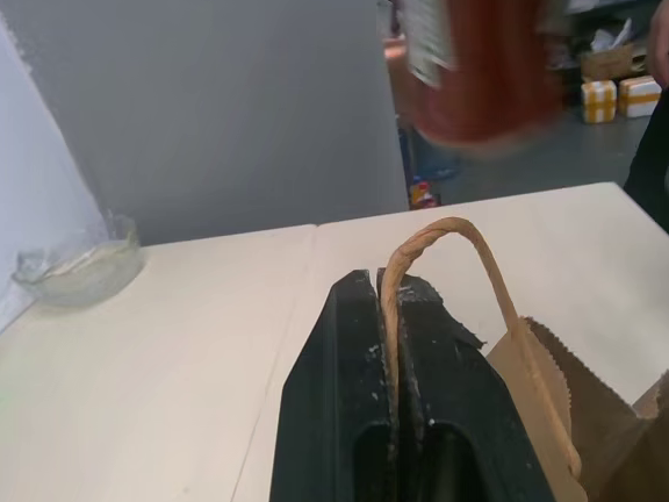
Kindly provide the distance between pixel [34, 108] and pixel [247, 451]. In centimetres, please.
Somewhere around 63.1 centimetres.
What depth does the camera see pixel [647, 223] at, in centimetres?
Depth: 48.5 centimetres.
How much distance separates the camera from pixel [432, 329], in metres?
I'd say 0.070 metres.
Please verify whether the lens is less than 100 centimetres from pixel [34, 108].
yes
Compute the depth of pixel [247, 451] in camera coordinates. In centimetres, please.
The camera is 34.9 centimetres from pixel [247, 451].
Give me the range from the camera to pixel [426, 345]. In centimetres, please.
Close to 6.7 centimetres.
